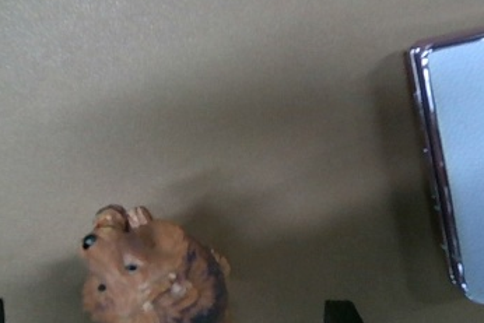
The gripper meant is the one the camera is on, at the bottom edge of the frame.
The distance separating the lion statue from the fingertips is 4.2 centimeters.
